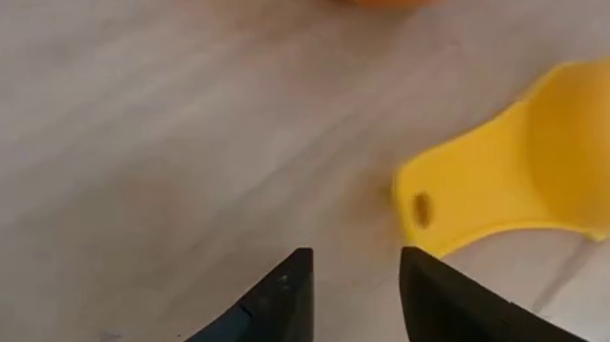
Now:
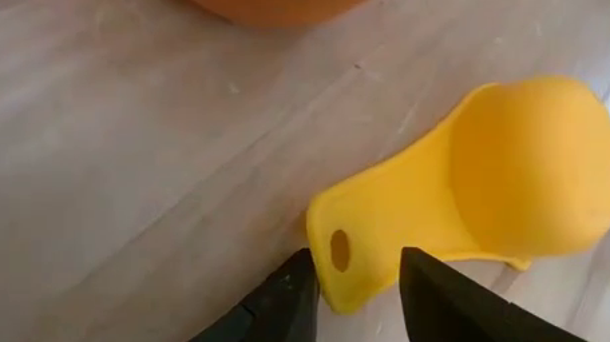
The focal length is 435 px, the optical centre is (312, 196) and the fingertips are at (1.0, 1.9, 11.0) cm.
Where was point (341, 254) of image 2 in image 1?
[423, 214]
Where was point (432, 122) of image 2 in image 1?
[514, 97]
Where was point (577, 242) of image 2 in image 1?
out of view
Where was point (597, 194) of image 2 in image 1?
out of view
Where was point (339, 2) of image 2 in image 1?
out of view
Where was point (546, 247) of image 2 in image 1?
out of view
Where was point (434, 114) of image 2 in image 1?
[520, 88]
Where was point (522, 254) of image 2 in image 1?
[598, 226]
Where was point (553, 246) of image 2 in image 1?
out of view
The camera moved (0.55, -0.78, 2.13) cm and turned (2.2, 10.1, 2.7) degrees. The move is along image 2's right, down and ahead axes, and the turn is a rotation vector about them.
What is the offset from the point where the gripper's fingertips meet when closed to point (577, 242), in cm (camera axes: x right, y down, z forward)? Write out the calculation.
Match in image 1: out of view, so can't triangulate
Depth ≈ 13.2 cm
Right of the camera = (x - centre x) * depth / focal length = (577 - 312) * 13.2 / 435 = 8.0 cm
Down from the camera = (y - centre y) * depth / focal length = (242 - 196) * 13.2 / 435 = 1.4 cm
From the fingertips = (right, down, depth) - fingertips = (8.0, 1.4, 13.2) - (1.0, 1.9, 11.0) = (7.0, -0.5, 2.2) cm
Would the fingertips close on that exact spot? no
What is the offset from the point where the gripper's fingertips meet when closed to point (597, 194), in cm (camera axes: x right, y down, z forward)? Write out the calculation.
Match in image 1: out of view, so can't triangulate
Depth ≈ 13.2 cm
Right of the camera ≈ 8.8 cm
Down from the camera ≈ -0.1 cm
From the fingertips = (right, down, depth) - fingertips = (8.8, -0.1, 13.2) - (1.0, 1.9, 11.0) = (7.8, -2.0, 2.2) cm
Would the fingertips close on that exact spot? no
